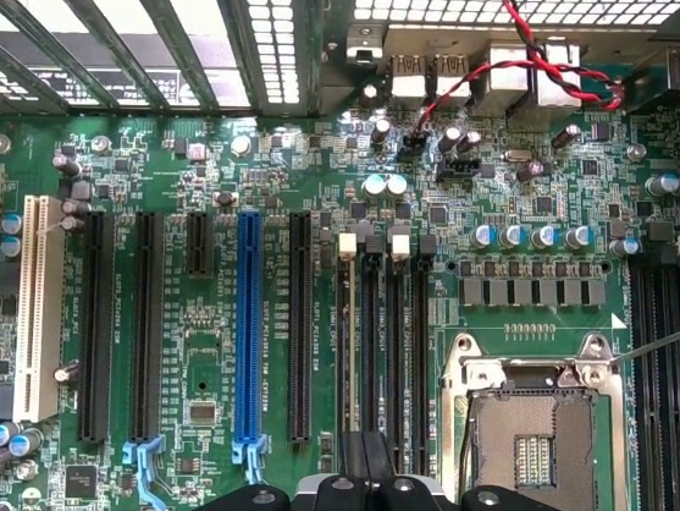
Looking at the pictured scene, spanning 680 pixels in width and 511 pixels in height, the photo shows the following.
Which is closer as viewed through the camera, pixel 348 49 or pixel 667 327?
pixel 348 49

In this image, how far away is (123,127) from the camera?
20.1 cm

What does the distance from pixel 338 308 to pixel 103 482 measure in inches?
4.61

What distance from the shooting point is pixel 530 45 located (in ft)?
0.339

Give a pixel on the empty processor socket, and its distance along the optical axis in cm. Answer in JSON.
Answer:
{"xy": [530, 439], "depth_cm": 19.6}

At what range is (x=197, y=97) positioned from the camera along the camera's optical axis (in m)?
0.188

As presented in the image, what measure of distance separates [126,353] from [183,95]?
0.110m

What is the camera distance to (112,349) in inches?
7.52

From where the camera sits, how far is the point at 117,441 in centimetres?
18.8

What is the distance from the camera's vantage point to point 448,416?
0.195 meters

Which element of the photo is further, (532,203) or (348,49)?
(532,203)

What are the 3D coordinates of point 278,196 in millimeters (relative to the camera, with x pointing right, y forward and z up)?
(-26, 202, 25)

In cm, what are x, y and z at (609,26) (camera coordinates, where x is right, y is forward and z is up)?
(9.8, 17.7, 8.3)

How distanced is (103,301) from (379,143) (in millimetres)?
132

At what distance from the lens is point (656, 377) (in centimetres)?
20.1

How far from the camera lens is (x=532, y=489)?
19.4cm

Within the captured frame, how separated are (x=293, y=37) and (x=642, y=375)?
19.1 cm

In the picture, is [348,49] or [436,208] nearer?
[348,49]
